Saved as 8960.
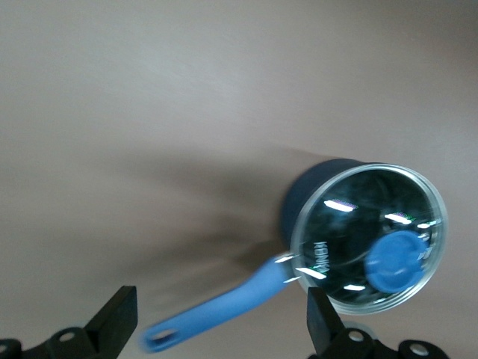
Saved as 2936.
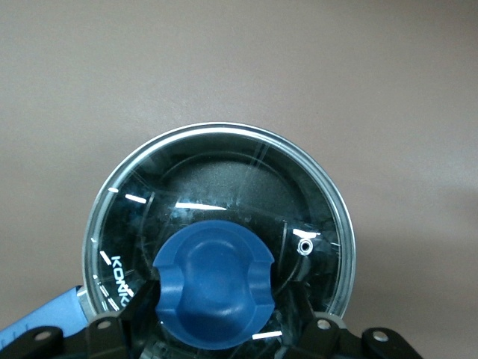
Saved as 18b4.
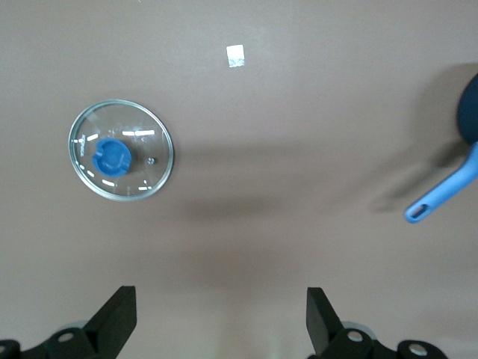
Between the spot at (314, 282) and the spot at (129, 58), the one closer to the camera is the spot at (129, 58).
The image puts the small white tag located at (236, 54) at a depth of 18 inches.
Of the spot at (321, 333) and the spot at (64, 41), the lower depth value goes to the spot at (321, 333).
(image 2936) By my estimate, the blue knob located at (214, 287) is 5 inches from the camera.
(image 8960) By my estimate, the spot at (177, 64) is 13 inches from the camera.
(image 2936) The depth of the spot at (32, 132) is 10 inches.
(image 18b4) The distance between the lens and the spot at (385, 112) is 19 inches.
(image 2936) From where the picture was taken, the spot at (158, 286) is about 6 inches away.
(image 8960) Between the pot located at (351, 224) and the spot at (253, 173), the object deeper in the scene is the spot at (253, 173).
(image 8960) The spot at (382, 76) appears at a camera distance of 14 inches.
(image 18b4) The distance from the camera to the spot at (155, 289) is 23 inches.
